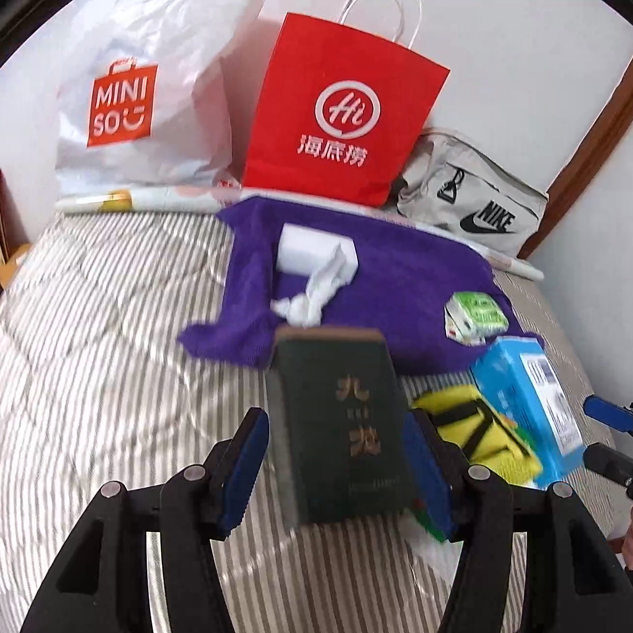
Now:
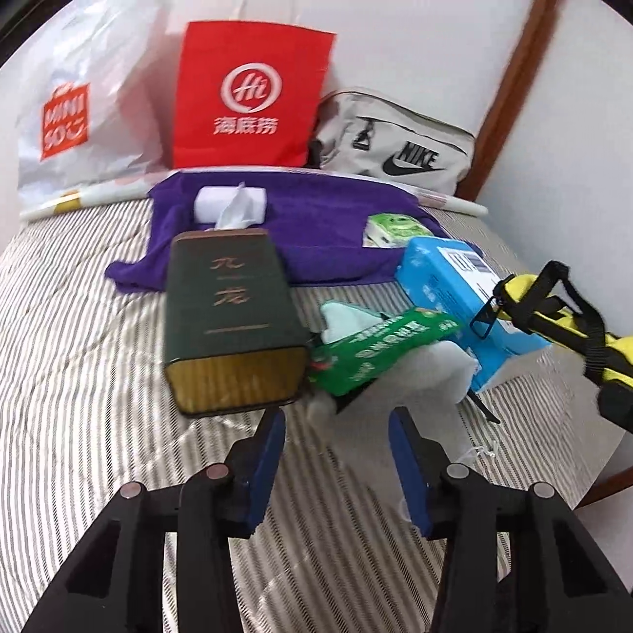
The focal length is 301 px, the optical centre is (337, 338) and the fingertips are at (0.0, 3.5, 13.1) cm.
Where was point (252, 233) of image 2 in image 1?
[370, 338]
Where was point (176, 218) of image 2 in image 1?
[263, 274]
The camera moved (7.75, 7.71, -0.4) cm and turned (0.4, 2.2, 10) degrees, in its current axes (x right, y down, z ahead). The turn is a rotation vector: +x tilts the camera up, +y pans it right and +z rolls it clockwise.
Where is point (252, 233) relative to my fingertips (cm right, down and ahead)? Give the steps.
Match in image 1: (370, 338)
Lens distortion: small
Corrected for the turn = (370, 338) rotated by (-0.4, -2.2, -10) degrees = (358, 335)
Shift in x = 358 - 252 = 106 px
Pixels from centre = 358 - 337 = 21 px
Depth = (focal length * move right - pixels from centre * move ahead) / shift = (301 * 7.75 - 21 * (-0.4)) / 106 = (2332.75 - (-8.4)) / 106 = 2341.15 / 106 = 22.1 cm
Right of the camera ≈ -6.6 cm
Down from the camera ≈ -8.3 cm
From the fingertips = (right, down, depth) - fingertips = (-6.6, -8.3, 22.1) - (0.0, 3.5, 13.1) = (-6.6, -11.8, 9.0) cm
Between the fingers? no
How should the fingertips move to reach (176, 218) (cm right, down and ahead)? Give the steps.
Match in image 1: (263, 274)
Lens distortion: too large to triangulate
Depth ≈ 24.7 cm
Right of the camera ≈ -15.7 cm
Down from the camera ≈ -11.7 cm
From the fingertips = (right, down, depth) - fingertips = (-15.7, -11.7, 24.7) - (0.0, 3.5, 13.1) = (-15.7, -15.2, 11.6) cm
Between the fingers? no
